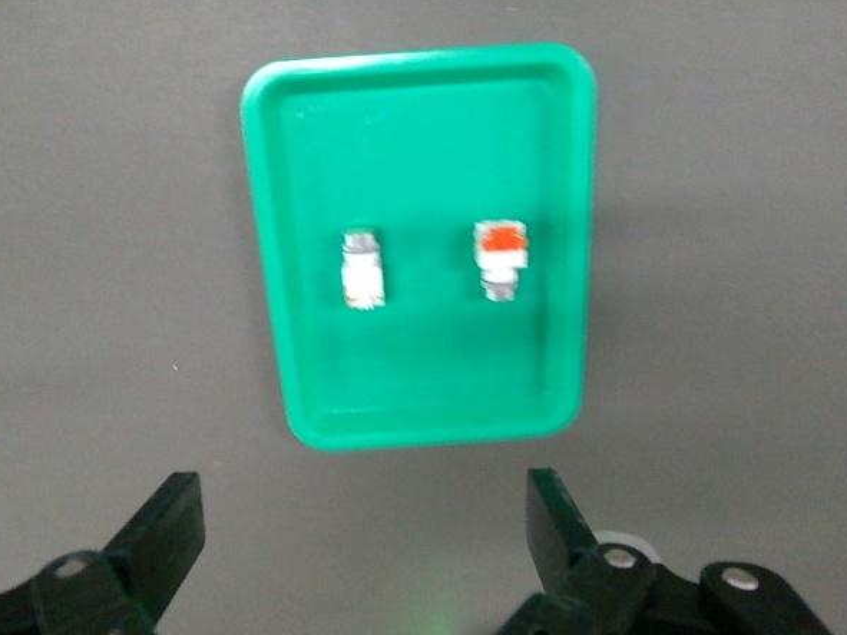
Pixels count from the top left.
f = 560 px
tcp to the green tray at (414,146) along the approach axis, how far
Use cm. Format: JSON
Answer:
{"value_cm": 29.9}
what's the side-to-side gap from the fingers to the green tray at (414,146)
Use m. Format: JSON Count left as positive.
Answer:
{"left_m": -0.021}
